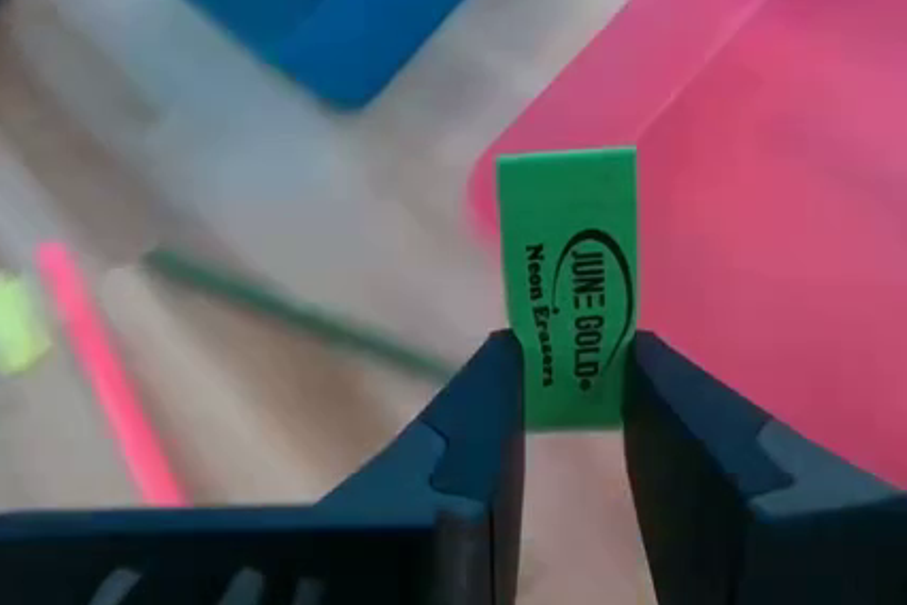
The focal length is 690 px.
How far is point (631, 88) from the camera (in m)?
0.262
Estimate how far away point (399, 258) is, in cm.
29.0
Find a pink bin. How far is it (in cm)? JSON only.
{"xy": [880, 75], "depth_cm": 26.8}
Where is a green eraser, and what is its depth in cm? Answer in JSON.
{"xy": [569, 190], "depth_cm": 9.3}
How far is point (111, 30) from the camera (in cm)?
37.3
